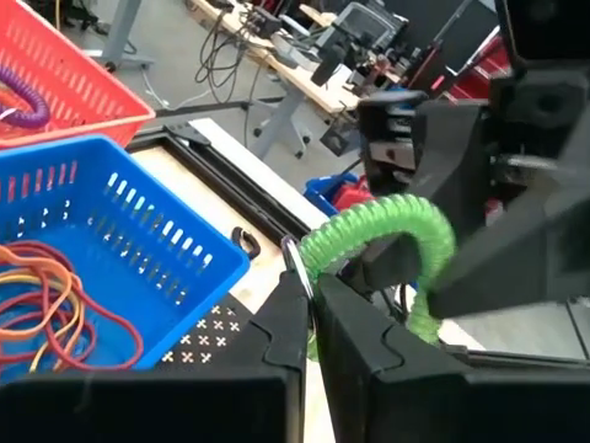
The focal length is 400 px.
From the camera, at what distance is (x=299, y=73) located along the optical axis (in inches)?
69.24

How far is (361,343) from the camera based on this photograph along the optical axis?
0.067 meters

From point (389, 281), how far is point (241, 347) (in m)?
0.076

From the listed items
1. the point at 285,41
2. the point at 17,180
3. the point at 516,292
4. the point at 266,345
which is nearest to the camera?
the point at 266,345

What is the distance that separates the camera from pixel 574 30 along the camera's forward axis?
0.143 metres

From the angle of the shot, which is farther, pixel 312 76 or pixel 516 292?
pixel 312 76

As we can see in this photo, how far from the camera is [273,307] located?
81mm

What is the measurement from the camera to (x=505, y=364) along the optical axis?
0.522m

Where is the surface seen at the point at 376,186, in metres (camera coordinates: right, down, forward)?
(0.045, -0.020, 0.226)

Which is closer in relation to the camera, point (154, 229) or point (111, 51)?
point (154, 229)

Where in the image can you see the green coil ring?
[377, 240]

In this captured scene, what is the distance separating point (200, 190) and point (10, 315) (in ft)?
1.395

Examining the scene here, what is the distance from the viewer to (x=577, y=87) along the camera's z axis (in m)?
0.141

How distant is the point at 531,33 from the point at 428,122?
0.046 meters

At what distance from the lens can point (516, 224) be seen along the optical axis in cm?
11.1

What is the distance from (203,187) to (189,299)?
0.395 meters

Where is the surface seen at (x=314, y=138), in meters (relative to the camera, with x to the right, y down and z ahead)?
(0.159, -0.709, 3.426)

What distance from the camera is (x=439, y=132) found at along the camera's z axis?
0.158 metres
